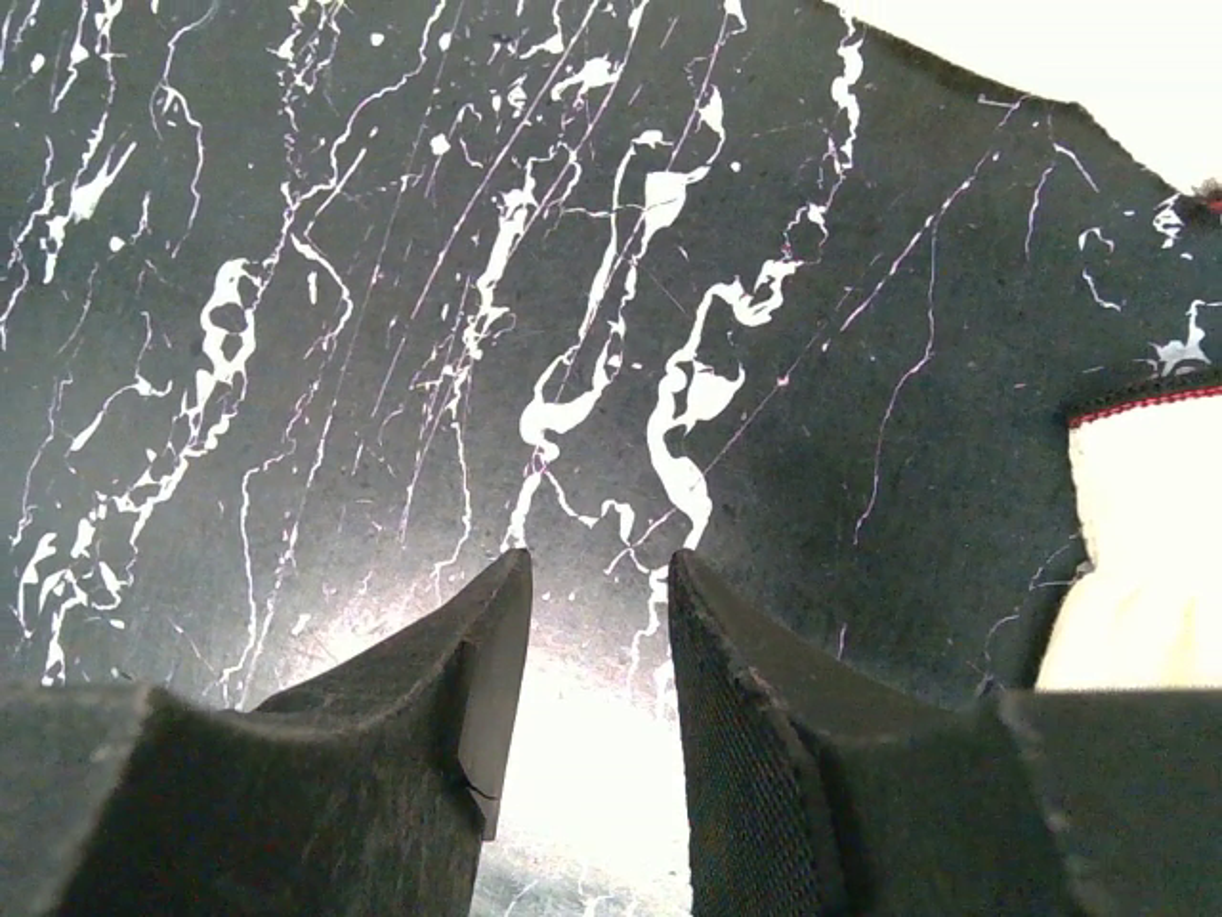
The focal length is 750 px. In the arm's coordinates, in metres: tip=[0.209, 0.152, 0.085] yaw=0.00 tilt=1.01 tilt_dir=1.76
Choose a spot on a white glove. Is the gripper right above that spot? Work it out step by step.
White glove: at (1138, 621)
Spot straight below the gripper: (671, 562)
Error right in the picture ~ 0.116 m
Error up in the picture ~ -0.013 m
Picture right, in the arm's axes = (cos(yaw), sin(yaw)) = (cos(0.00), sin(0.00)) = (1.000, 0.000)
Picture up, in the arm's axes = (-sin(yaw), cos(yaw)) = (0.000, 1.000)
Move = error right * picture right + error up * picture up = 0.116 * (1.000, 0.000) + (-0.013) * (0.000, 1.000) = (0.116, -0.013) m
Goal = tip + move = (0.209, 0.152) + (0.116, -0.013) = (0.325, 0.139) m
Length of the move = sqrt(0.116**2 + (-0.013)**2) = 0.117 m
Lined up (within 0.02 m)? 0.117 >= 0.02, so no
